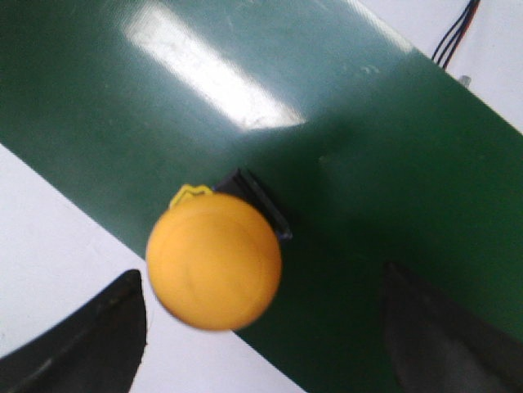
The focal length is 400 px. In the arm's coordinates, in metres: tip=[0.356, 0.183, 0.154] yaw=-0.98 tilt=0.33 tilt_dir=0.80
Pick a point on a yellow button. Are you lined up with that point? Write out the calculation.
Yellow button: at (213, 255)
Going straight down, the gripper lands at: (269, 297)
Gap right in the image ≈ -0.014 m
Gap up in the image ≈ 0.014 m
Image right, in the arm's axes = (cos(yaw), sin(yaw)) = (cos(-0.98), sin(-0.98)) = (0.557, -0.830)
Image up, in the arm's axes = (-sin(yaw), cos(yaw)) = (0.830, 0.557)
Move = gap right * image right + gap up * image up = -0.014 * (0.557, -0.830) + 0.014 * (0.830, 0.557) = (0.004, 0.019) m
Target = tip + move = (0.356, 0.183) + (0.004, 0.019) = (0.360, 0.202) m
Length of the move = sqrt(0.004^2 + 0.019^2) = 0.019 m
Lined up (within 0.02 m)? 0.019 < 0.02, so yes
